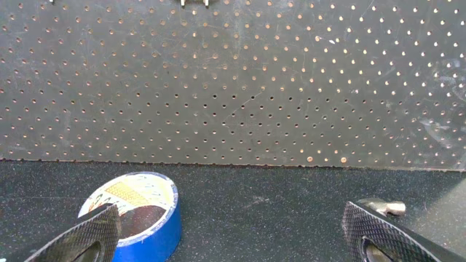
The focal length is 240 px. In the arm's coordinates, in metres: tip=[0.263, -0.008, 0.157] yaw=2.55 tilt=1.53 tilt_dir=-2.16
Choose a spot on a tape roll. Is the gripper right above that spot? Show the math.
Tape roll: pixel (135, 214)
Where the gripper would land: below the image
Offset right in the image ≈ -0.109 m
Offset up in the image ≈ 0.117 m
Image right, in the arm's axes = (cos(yaw), sin(yaw)) = (cos(2.55), sin(2.55)) = (-0.830, 0.558)
Image up, in the arm's axes = (-sin(yaw), cos(yaw)) = (-0.558, -0.830)
Move = offset right × image right + offset up × image up = -0.109 × (-0.830, 0.558) + 0.117 × (-0.558, -0.830) = (0.025, -0.158) m
Target = tip + move = (0.263, -0.008) + (0.025, -0.158) = (0.288, -0.166) m
Length of the move = √(0.025² + (-0.158)²) = 0.160 m
Lined up (within 0.02 m)? 0.160 ≥ 0.02, so no
